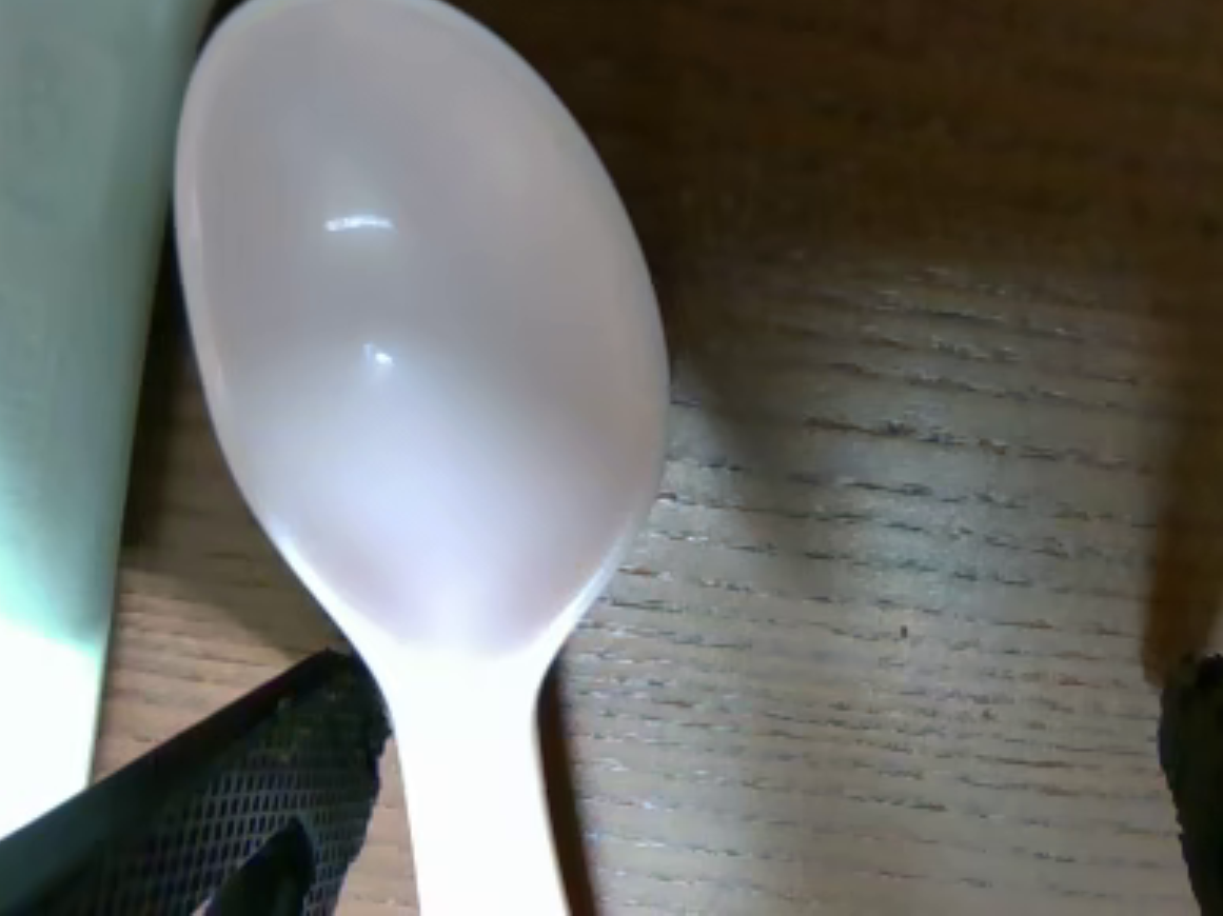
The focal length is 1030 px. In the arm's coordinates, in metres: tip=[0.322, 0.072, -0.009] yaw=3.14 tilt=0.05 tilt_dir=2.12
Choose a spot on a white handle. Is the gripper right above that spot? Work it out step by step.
White handle: pixel (494, 791)
Where the gripper would land: (749, 677)
Error right in the image ≈ -0.024 m
Error up in the image ≈ -0.009 m
Image right, in the arm's axes = (cos(yaw), sin(yaw)) = (cos(3.14), sin(3.14)) = (-1.000, 0.002)
Image up, in the arm's axes = (-sin(yaw), cos(yaw)) = (-0.002, -1.000)
Move = error right × image right + error up × image up = -0.024 × (-1.000, 0.002) + (-0.009) × (-0.002, -1.000) = (0.024, 0.009) m
New position = tip + move = (0.322, 0.072) + (0.024, 0.009) = (0.346, 0.081) m
Length of the move = √(0.024² + 0.009²) = 0.026 m
Lined up (within 0.02 m)? 0.026 ≥ 0.02, so no
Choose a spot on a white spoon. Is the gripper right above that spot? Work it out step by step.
White spoon: pixel (418, 295)
Where the gripper would land: (749, 677)
Error right in the image ≈ -0.022 m
Error up in the image ≈ 0.046 m
Image right, in the arm's axes = (cos(yaw), sin(yaw)) = (cos(3.14), sin(3.14)) = (-1.000, 0.002)
Image up, in the arm's axes = (-sin(yaw), cos(yaw)) = (-0.002, -1.000)
Move = error right × image right + error up × image up = -0.022 × (-1.000, 0.002) + 0.046 × (-0.002, -1.000) = (0.022, -0.046) m
New position = tip + move = (0.322, 0.072) + (0.022, -0.046) = (0.344, 0.026) m
Length of the move = √(0.022² + (-0.046)²) = 0.051 m
Lined up (within 0.02 m)? 0.051 ≥ 0.02, so no
